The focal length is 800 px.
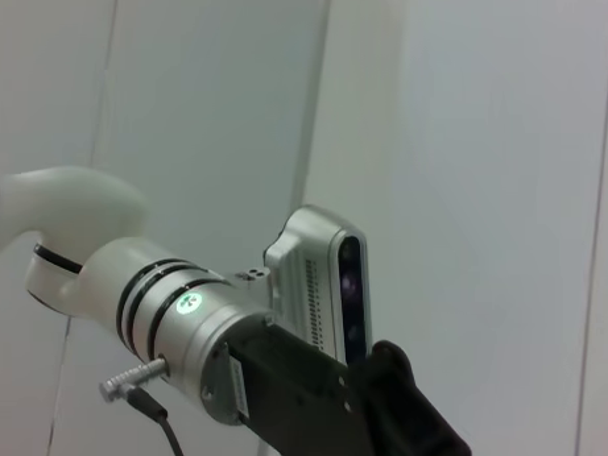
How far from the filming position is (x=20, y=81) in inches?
49.79

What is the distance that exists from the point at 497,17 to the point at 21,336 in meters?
0.84

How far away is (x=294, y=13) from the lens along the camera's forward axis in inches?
55.95

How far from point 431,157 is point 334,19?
0.48 metres

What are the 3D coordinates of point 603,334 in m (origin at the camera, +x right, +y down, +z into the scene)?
(0.239, 0.085, 0.652)

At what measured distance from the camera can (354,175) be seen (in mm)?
1154

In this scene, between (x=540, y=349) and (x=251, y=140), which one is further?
(x=251, y=140)

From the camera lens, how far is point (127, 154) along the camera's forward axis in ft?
4.28

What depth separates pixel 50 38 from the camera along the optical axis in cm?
128.6

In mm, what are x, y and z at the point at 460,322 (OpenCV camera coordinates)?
(163, 98, 838)

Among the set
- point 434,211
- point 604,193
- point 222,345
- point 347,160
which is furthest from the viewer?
point 347,160

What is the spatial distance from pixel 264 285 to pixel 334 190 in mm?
753

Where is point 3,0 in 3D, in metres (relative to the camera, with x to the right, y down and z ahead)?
(-0.479, -0.362, 1.271)

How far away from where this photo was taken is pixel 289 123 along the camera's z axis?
4.576 ft

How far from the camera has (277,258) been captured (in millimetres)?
476

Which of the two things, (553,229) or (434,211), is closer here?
(553,229)

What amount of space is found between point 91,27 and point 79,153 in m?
0.21

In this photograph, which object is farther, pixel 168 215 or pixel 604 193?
pixel 168 215

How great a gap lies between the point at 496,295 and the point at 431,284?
122 mm

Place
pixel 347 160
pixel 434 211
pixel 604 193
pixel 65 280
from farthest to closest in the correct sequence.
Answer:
pixel 347 160 > pixel 434 211 > pixel 604 193 > pixel 65 280

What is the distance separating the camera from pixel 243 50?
1.38m

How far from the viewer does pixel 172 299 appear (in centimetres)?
44.6

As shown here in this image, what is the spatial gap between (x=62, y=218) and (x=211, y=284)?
0.13m
